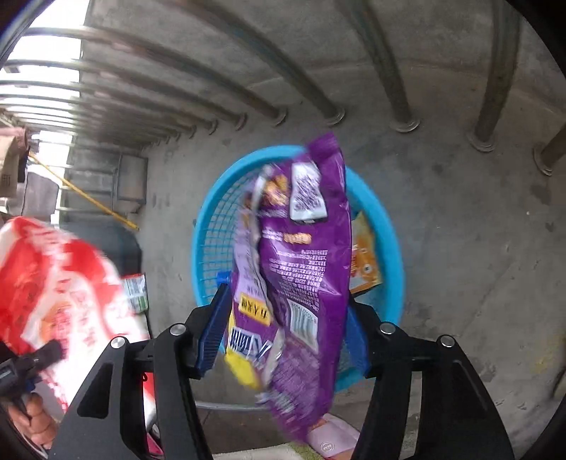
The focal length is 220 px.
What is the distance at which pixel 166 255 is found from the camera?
786 mm

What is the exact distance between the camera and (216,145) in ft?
1.95

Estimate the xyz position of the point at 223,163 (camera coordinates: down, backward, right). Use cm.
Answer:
(-19.2, -56.4, -15.7)

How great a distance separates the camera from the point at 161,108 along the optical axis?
18.49 inches

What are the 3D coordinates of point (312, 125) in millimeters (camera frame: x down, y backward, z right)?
(-213, -388, 63)

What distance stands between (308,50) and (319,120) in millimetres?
157

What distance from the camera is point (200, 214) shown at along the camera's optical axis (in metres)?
0.24

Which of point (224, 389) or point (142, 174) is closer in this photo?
point (224, 389)

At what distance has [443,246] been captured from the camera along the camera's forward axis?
0.813 ft

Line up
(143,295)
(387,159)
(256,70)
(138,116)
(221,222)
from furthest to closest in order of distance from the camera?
(143,295), (138,116), (256,70), (387,159), (221,222)

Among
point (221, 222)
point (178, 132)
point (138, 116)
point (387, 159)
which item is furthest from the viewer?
point (178, 132)

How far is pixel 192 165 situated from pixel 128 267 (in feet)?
2.38

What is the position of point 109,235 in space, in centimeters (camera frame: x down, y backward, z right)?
(1.1, -92.9, -94.0)

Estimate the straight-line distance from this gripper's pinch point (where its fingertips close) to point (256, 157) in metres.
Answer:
0.12

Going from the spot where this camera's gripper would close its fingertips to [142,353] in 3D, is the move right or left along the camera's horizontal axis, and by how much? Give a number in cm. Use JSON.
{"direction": "left", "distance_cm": 5.3}

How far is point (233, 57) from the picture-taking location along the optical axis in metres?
0.38

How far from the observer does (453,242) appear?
0.781ft

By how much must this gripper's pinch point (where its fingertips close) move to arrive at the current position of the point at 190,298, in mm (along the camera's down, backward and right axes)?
(179, -533, -302)

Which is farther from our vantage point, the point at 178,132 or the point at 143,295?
the point at 143,295

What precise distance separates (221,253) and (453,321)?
353mm

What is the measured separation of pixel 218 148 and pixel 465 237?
623 mm

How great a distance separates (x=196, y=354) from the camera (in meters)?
0.06

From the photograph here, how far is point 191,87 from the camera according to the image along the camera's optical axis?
1.360 ft

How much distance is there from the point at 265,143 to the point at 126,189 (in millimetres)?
915

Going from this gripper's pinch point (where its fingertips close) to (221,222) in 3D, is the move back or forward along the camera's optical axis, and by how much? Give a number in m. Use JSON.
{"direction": "forward", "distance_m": 0.124}

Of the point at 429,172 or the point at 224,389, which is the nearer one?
the point at 429,172

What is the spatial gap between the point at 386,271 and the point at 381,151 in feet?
0.86
